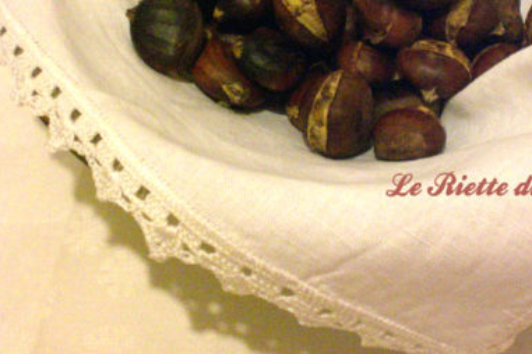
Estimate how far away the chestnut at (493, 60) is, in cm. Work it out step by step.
Endpoints: (472, 77), (519, 46)
Real span ≈ 2.6 cm
Apparent span = √((519 − 472)² + (77 − 46)²) = 56 px
Focal length ≈ 910 px
Distance = focal length × real span / apparent span = 910 × 2.6 / 56 = 42.2 cm
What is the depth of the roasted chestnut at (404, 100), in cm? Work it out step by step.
Endpoints: (375, 103), (443, 102)
Real span ≈ 3.2 cm
Apparent span = √((443 − 375)² + (103 − 102)²) = 68 px
Distance = focal length × real span / apparent span = 910 × 3.2 / 68 = 42.8 cm
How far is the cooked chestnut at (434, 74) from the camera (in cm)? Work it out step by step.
Endpoints: (397, 70), (470, 70)
Real span ≈ 3.3 cm
Apparent span = 470 − 397 = 73 px
Distance = focal length × real span / apparent span = 910 × 3.3 / 73 = 41.1 cm
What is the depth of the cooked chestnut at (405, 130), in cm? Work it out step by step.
Endpoints: (374, 133), (446, 133)
Real span ≈ 3.1 cm
Apparent span = 446 − 374 = 72 px
Distance = focal length × real span / apparent span = 910 × 3.1 / 72 = 39.2 cm
